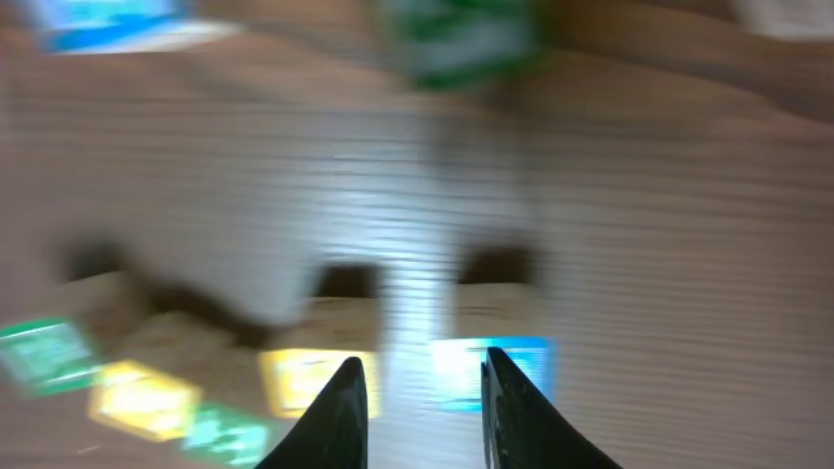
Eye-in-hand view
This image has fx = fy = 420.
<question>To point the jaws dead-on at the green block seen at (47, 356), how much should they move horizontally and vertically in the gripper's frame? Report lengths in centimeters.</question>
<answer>The in-plane displacement from the gripper axis to the green block seen at (47, 356) amounts to 12.8 centimeters to the left and 2.9 centimeters down.</answer>
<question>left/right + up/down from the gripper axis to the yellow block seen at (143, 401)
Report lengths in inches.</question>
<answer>Shift 3.8 inches to the left and 1.8 inches down.</answer>
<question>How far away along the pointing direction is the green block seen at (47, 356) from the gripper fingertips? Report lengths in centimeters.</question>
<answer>It's 4.2 centimeters.</answer>
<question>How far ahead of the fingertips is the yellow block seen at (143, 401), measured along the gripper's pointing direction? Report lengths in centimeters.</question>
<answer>Roughly 3.9 centimeters.</answer>
